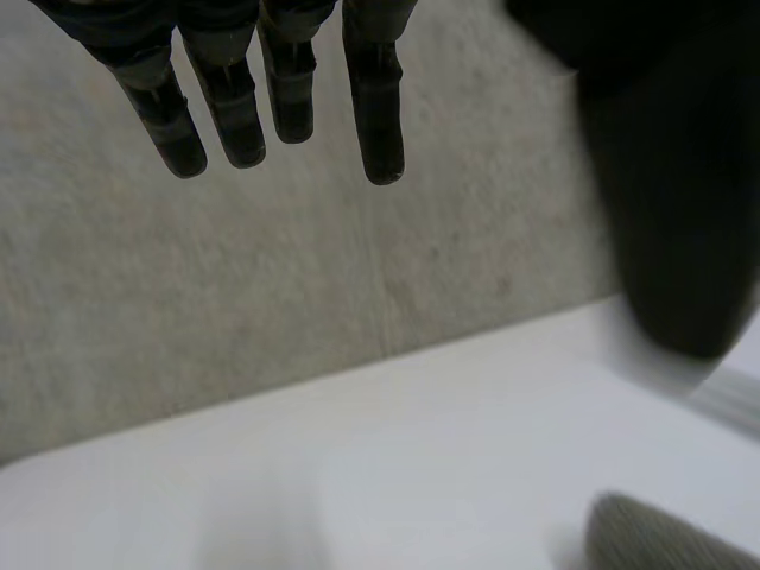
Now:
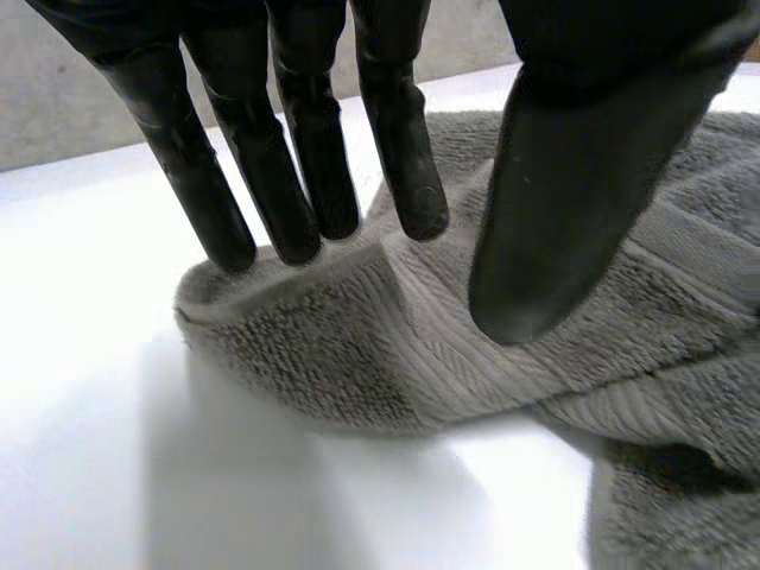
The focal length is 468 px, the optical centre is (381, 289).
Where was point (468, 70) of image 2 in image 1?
[594, 299]
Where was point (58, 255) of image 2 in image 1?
[230, 545]
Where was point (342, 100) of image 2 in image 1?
[473, 336]
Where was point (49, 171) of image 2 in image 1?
[218, 417]
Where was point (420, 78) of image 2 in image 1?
[547, 311]
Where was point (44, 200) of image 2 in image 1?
[215, 459]
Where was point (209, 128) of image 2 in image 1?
[352, 370]
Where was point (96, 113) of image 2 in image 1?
[261, 362]
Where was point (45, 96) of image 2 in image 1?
[225, 352]
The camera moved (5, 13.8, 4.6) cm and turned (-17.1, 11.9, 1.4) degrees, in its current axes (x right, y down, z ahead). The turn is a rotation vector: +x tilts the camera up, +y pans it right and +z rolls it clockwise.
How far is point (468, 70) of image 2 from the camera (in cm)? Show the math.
Same point in image 1: (594, 299)
Lens distortion: small
Corrected for the turn = (594, 299) rotated by (17.1, -11.9, -1.4) degrees = (489, 156)
Parallax in y = 156 - 70 = 86 px
Pixels from centre = 156 - 289 = -133 px
Depth = (focal length · move down - pixels from centre · move ahead) / parallax = (468 · 13.8 - (-133) · 4.6) / 86 = (6458.4 - (-611.8)) / 86 = 7070.2 / 86 = 82.2 cm
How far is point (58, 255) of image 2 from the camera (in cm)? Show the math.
Same point in image 1: (230, 545)
Lens distortion: small
Corrected for the turn = (230, 545) rotated by (17.1, -11.9, -1.4) degrees = (142, 403)
Parallax in y = 403 - 255 = 148 px
Pixels from centre = 403 - 289 = 114 px
Depth = (focal length · move down - pixels from centre · move ahead) / parallax = (468 · 13.8 - 114 · 4.6) / 148 = (6458.4 - 524.4) / 148 = 5934 / 148 = 40.1 cm
